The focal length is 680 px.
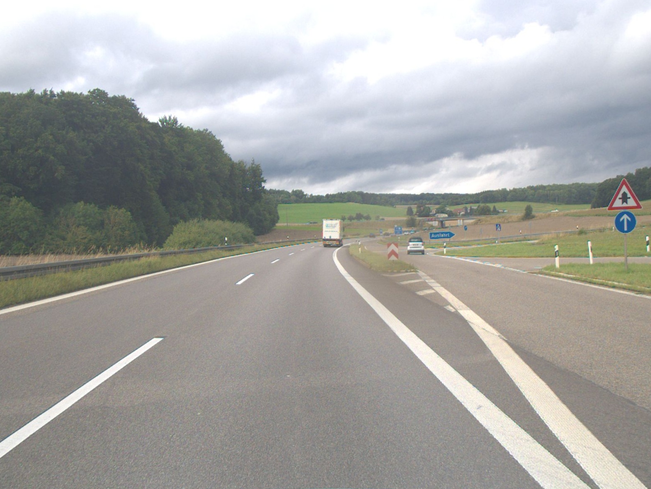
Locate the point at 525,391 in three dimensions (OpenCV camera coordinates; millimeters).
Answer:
(2049, 1429, 6999)

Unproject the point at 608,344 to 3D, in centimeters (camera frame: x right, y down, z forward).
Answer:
(411, 138, 996)

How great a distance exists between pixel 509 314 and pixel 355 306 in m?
3.52

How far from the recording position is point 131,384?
7.12 m

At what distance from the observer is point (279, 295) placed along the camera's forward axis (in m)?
18.1

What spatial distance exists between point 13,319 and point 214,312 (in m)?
3.79

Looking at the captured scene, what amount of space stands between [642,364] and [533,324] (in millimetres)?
3672

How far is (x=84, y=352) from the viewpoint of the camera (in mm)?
8912

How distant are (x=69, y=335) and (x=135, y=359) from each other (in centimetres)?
258

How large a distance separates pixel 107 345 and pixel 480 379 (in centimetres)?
516

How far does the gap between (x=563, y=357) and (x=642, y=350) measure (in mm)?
1319

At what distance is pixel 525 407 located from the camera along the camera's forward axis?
20.7 ft

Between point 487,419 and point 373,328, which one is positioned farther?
point 373,328

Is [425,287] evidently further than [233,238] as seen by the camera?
No

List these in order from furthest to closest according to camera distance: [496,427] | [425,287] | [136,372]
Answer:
[425,287] → [136,372] → [496,427]

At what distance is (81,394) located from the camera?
6575 mm

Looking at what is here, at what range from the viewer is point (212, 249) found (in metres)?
47.4

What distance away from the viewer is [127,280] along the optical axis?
75.6 feet

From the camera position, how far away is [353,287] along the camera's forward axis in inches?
833

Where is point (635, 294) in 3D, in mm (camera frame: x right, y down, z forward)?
(8028, 1237, 17781)

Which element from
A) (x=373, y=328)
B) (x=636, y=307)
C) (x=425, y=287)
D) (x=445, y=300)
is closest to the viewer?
(x=373, y=328)

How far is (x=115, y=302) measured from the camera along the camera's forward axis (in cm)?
1574

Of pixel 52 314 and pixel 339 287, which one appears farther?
pixel 339 287
